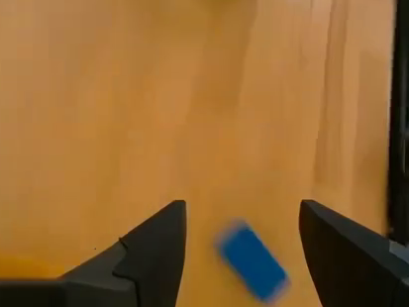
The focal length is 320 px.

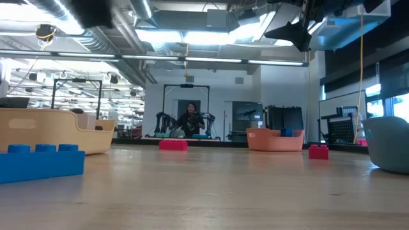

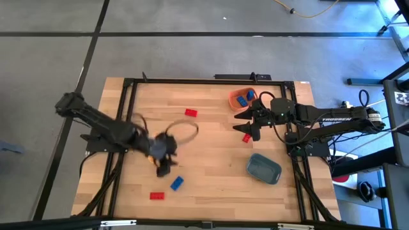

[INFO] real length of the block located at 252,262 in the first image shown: 74mm
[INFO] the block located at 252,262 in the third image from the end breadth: 36mm
